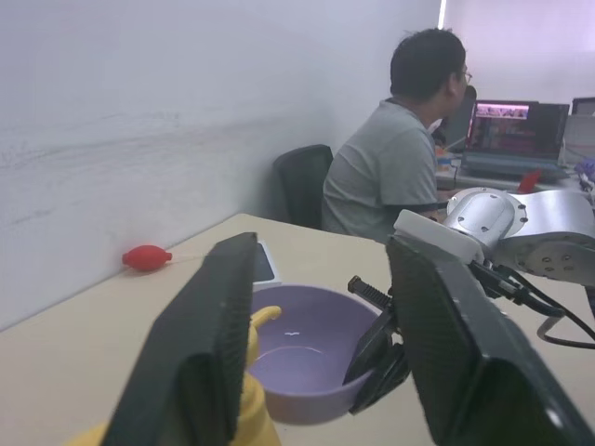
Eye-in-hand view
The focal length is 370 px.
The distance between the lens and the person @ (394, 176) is 95.2 centimeters.
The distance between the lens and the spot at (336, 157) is 106.8 centimeters.
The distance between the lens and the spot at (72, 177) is 57.6 centimeters.
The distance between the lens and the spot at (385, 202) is 97.9 centimeters.
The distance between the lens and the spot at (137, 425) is 5.4 centimeters.
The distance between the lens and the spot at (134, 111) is 65.6 centimeters.
